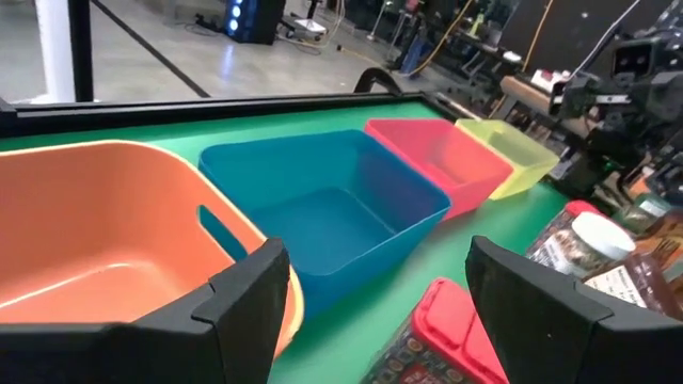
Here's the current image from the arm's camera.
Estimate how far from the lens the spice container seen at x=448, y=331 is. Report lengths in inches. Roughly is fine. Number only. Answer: 7
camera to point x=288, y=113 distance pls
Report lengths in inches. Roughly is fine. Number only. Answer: 20
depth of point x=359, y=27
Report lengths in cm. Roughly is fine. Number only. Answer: 564
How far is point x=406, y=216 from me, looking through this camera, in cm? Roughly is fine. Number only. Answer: 36
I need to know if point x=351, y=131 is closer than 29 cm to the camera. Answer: No.
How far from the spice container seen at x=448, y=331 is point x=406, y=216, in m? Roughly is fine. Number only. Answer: 0.20
